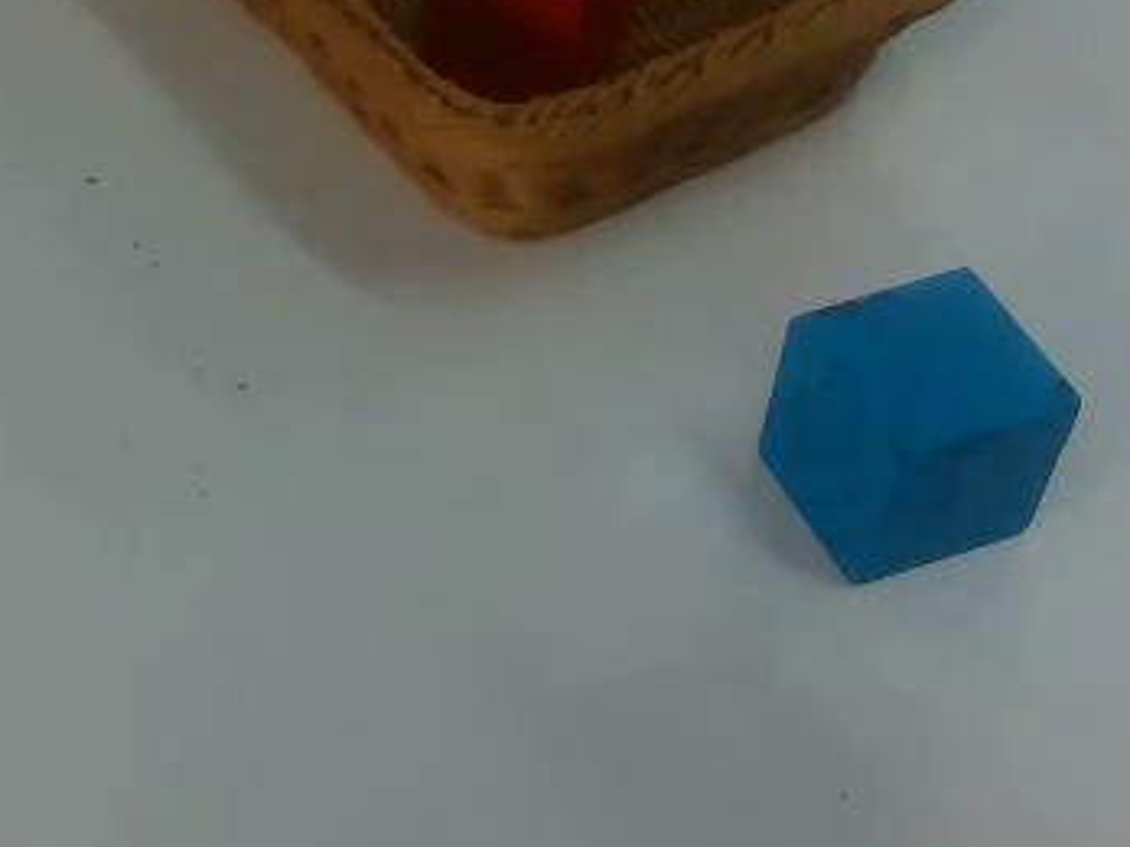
The direct distance between the blue cube @ (916,425) and the basket @ (682,118) works out to 4 inches.
The blue cube has a width of 3 inches.
The blue cube appears at a camera distance of 18 inches.
The basket has a depth from the camera of 21 inches.
